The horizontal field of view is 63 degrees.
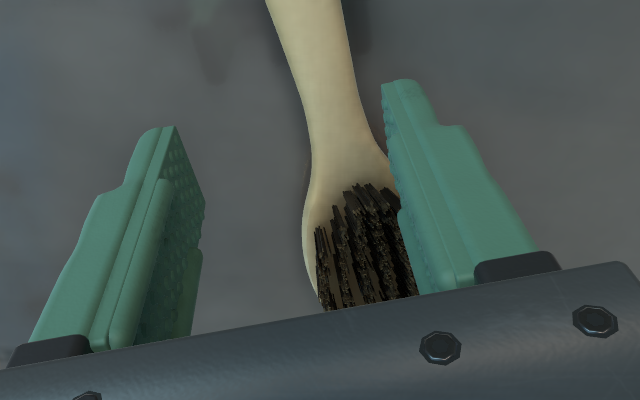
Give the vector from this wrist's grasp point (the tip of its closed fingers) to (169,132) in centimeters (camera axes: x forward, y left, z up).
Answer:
(-1.1, 3.1, 0.3)

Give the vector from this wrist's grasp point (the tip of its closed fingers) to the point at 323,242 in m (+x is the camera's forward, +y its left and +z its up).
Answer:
(0.046, -0.011, -0.031)

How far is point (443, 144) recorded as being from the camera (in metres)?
0.11

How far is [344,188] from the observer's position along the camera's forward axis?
0.20m

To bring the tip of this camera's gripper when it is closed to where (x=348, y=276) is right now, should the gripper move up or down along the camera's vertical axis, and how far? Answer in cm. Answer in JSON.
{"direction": "down", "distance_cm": 4.8}

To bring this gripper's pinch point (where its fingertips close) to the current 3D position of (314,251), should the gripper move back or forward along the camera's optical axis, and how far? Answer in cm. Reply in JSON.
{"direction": "forward", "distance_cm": 6.0}

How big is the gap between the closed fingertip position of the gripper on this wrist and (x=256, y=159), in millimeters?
57

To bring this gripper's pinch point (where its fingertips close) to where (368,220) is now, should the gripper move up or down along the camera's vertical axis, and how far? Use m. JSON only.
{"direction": "down", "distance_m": 0.023}

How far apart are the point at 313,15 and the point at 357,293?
0.12 meters

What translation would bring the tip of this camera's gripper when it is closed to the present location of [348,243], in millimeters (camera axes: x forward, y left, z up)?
(59, -21, -33)

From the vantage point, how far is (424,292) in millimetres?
112

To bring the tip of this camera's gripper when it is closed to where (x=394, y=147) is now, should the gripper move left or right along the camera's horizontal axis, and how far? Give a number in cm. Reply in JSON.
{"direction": "right", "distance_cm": 2.6}

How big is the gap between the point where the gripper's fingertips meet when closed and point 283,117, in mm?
48

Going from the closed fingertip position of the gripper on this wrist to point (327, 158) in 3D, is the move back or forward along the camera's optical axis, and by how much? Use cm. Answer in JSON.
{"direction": "forward", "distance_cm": 3.7}

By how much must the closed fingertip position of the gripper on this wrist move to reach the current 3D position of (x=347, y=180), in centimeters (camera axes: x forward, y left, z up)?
(4.4, -2.0, -0.8)

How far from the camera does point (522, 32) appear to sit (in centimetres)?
18.5

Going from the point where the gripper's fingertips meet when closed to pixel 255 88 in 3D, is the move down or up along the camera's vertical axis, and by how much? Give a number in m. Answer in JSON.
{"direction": "up", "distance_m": 0.025}

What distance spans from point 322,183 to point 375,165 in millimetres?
21

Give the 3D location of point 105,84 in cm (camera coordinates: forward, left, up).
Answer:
(18.5, 7.6, 4.1)
